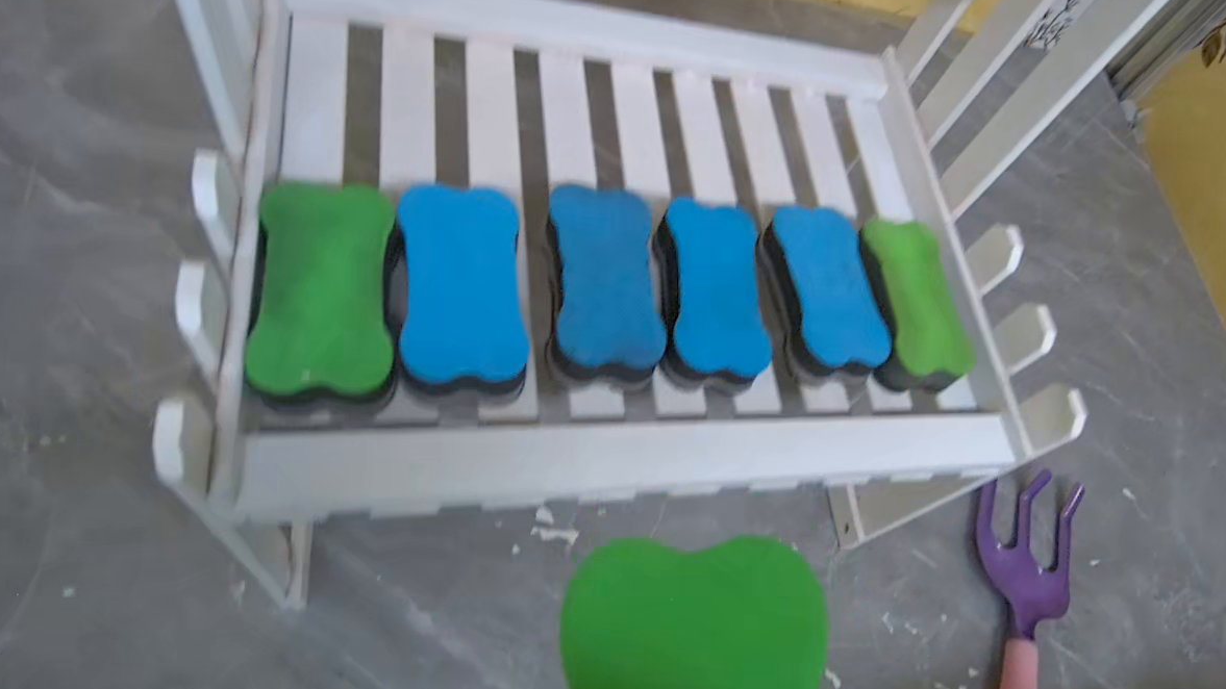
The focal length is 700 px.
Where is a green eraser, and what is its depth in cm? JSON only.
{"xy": [902, 250], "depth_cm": 29.5}
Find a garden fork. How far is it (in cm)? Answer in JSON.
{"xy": [1034, 588], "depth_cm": 42.6}
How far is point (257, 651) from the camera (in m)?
0.299
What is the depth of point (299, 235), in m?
0.215
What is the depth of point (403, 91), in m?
0.273
